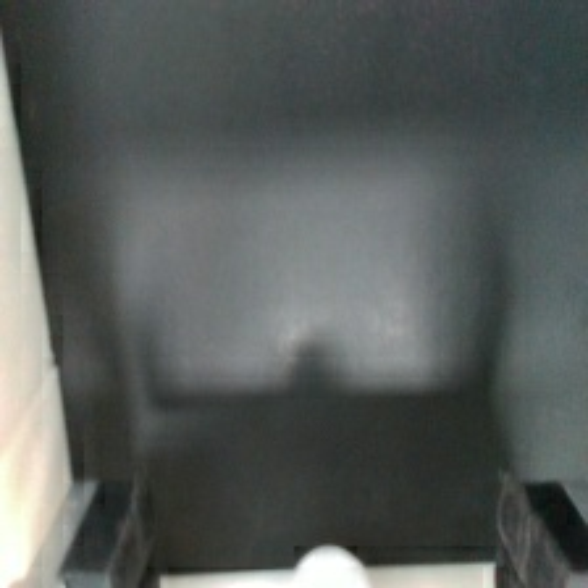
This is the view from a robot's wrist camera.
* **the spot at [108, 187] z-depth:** 8.0 cm
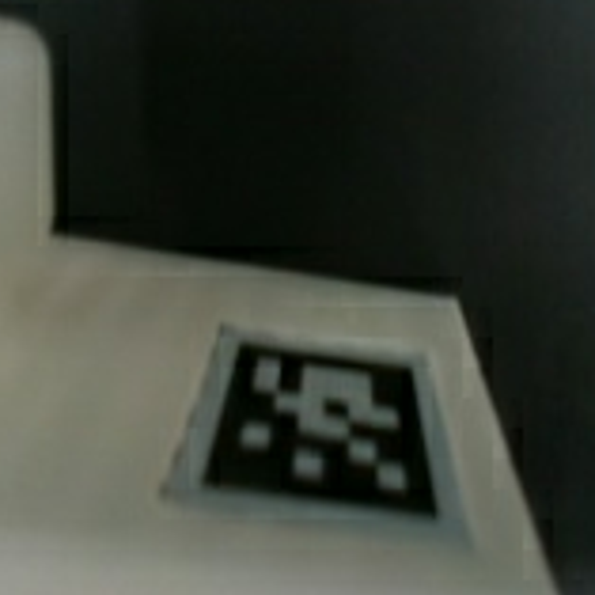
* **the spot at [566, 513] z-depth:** 8.6 cm
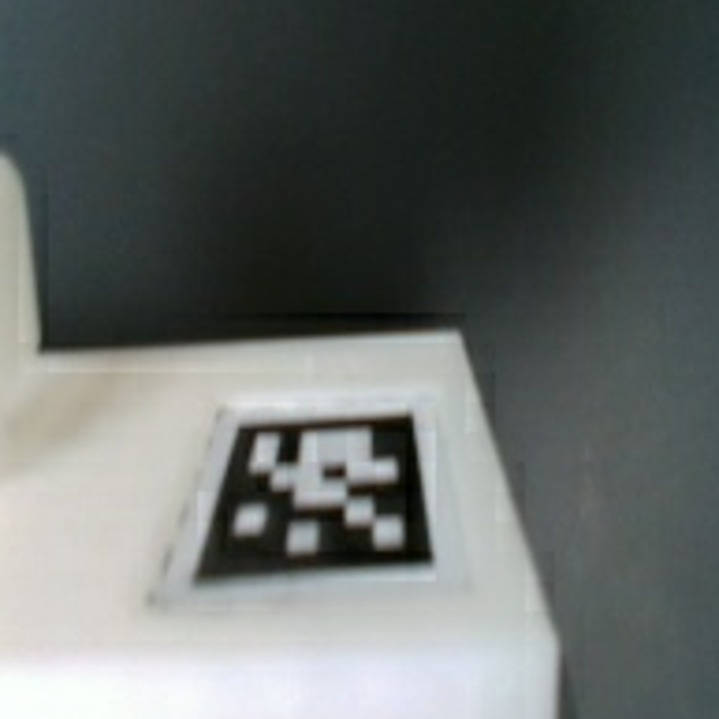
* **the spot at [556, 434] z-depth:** 11.0 cm
